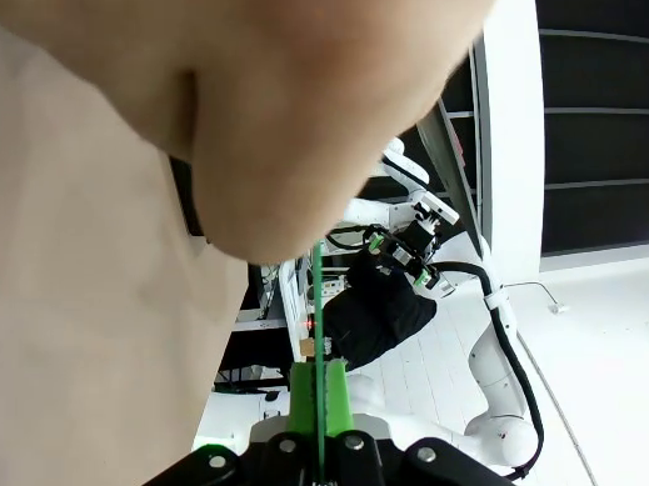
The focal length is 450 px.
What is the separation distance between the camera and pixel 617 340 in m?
3.60

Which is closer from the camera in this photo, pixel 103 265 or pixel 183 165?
pixel 103 265

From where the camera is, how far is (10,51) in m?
0.27

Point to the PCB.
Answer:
(318, 322)

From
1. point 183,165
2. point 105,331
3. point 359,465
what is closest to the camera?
point 359,465

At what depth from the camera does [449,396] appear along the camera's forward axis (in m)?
3.66

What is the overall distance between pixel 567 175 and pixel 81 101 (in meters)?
5.22

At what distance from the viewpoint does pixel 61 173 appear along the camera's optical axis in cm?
34.0

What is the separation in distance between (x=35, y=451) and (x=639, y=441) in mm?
3630

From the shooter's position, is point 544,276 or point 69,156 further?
point 544,276

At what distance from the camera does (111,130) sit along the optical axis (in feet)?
1.42

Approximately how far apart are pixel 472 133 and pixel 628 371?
2882 mm

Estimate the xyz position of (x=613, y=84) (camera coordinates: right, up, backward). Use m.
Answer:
(3.199, 1.805, -4.112)

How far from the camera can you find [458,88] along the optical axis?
14.472ft

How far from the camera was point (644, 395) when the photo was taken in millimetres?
2899

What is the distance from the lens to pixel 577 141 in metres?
4.43

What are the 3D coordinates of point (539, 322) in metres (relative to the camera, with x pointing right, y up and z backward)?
(2.154, -0.781, -4.138)

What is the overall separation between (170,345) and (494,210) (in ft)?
15.15
